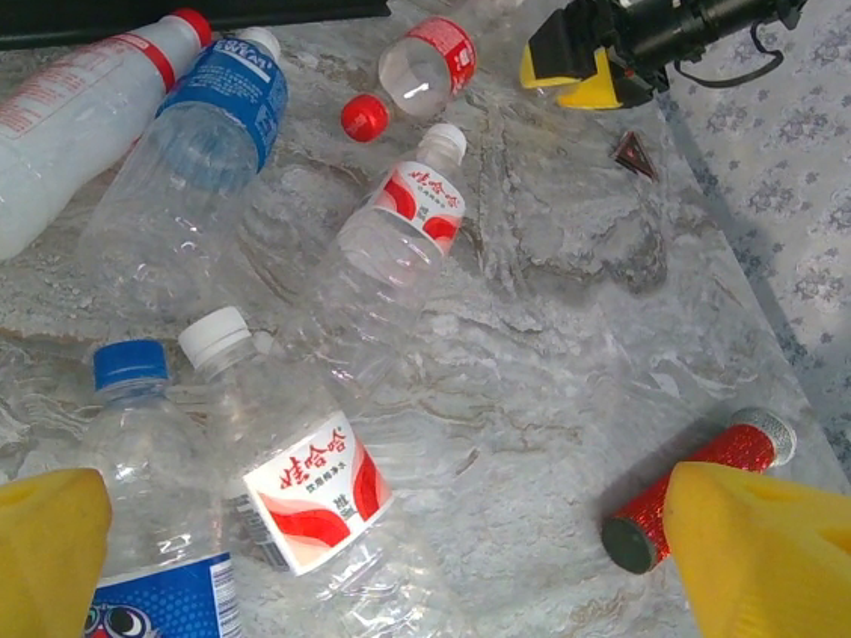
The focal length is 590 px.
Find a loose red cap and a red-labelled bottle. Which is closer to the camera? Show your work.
Loose red cap: at (365, 118), depth ≈ 39.6 cm
Red-labelled bottle: at (301, 481), depth ≈ 25.4 cm
Compare the depths: 25.4 < 39.6
Closer: red-labelled bottle
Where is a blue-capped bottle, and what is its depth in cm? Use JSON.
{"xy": [145, 518], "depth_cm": 23.8}
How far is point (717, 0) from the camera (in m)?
0.420
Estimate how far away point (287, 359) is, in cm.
34.3
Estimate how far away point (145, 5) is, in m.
0.356
